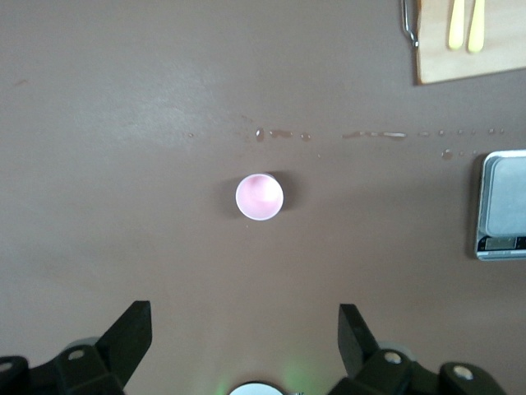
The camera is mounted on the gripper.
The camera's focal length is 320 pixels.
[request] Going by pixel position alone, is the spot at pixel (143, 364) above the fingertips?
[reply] no
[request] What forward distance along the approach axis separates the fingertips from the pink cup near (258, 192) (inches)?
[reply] approx. 17.4 in
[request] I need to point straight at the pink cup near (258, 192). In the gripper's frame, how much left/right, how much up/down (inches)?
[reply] left 0.2 in; up 1.5 in
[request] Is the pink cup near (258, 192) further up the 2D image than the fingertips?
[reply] yes
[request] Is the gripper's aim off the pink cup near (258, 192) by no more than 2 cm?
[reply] no
